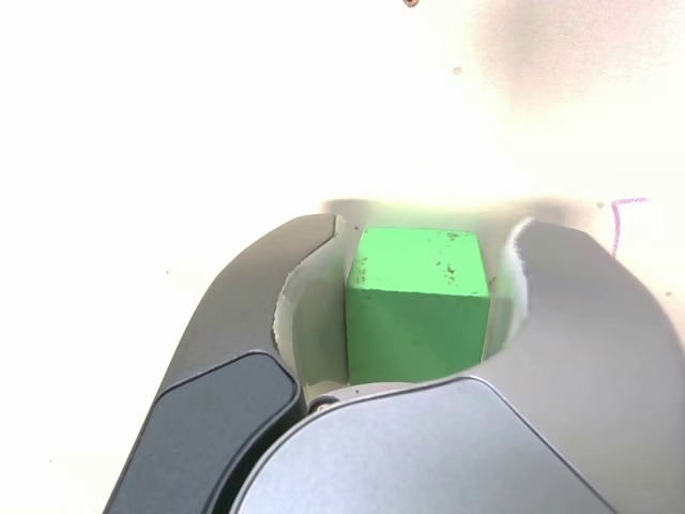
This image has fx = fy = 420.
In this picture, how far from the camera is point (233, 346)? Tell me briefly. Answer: 8 centimetres.
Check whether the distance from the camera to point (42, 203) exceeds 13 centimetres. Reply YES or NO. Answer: YES
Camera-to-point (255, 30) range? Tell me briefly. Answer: 12 centimetres from the camera.
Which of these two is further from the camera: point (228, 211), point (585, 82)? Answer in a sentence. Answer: It would be point (228, 211).
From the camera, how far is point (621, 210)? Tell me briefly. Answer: About 13 centimetres.
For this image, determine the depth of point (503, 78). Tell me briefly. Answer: About 12 centimetres from the camera.
